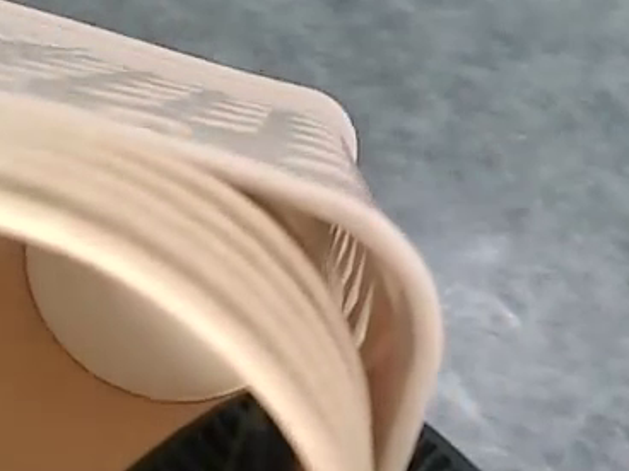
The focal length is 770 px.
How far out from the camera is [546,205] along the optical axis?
0.24 m

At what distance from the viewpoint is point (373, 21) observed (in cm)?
22.9

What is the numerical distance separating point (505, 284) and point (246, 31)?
0.11 m

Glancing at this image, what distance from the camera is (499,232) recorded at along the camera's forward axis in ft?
0.78

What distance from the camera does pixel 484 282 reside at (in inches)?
9.44

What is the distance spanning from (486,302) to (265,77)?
0.10m

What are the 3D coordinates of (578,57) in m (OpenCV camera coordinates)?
(0.077, -0.052, 0.231)

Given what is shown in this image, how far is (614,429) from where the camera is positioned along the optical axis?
9.67 inches

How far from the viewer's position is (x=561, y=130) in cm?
23.4

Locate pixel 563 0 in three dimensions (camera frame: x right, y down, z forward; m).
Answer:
(0.072, -0.068, 0.229)

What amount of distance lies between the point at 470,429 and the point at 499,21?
0.13m

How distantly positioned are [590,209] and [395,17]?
8.2 centimetres

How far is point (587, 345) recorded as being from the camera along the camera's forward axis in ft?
0.79

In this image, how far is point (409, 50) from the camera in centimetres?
23.1

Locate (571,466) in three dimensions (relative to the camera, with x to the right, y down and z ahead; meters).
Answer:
(0.084, 0.076, 0.249)

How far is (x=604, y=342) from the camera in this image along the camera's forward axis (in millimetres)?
241

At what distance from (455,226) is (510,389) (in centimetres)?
5.6

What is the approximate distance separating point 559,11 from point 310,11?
0.07m
